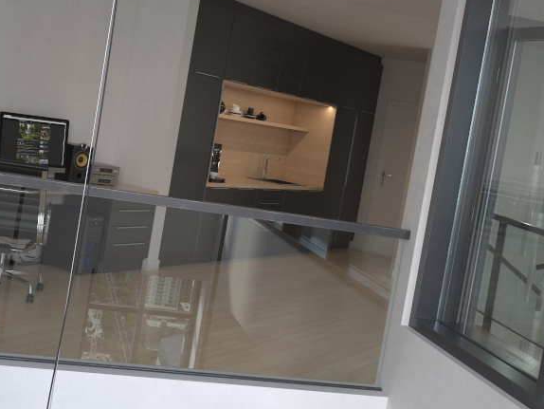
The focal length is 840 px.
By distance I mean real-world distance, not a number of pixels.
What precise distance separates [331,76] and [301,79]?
29.1 inches

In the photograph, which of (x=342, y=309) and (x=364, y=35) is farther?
(x=364, y=35)

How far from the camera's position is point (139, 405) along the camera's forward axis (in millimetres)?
4252

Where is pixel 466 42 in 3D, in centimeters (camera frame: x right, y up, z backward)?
(102, 85, -436)

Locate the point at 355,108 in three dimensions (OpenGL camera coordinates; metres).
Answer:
(1.12, 1.27, -11.11)

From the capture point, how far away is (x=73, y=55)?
24.2 ft

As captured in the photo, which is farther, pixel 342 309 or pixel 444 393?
pixel 342 309

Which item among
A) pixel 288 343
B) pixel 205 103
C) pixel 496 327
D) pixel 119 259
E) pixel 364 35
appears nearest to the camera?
pixel 496 327

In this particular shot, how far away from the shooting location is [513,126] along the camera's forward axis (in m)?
4.02

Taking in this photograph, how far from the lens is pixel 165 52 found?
780 cm

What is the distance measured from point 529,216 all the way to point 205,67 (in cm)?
485

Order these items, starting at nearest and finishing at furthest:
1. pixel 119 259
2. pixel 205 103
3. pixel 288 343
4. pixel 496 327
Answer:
pixel 496 327 < pixel 119 259 < pixel 288 343 < pixel 205 103

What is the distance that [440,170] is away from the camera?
14.5ft

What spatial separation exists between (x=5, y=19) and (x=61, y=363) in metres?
3.51

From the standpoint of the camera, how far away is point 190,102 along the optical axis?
314 inches

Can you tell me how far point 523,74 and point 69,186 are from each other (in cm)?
225

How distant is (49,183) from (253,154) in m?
6.27

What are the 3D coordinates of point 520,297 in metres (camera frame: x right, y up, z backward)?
(1.11, -0.41, -3.77)

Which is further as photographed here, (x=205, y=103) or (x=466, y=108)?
(x=205, y=103)

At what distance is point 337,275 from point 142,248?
1.06m

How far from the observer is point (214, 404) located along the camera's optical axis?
435cm

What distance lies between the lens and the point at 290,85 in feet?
31.3

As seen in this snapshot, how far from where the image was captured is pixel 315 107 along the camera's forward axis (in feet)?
35.4
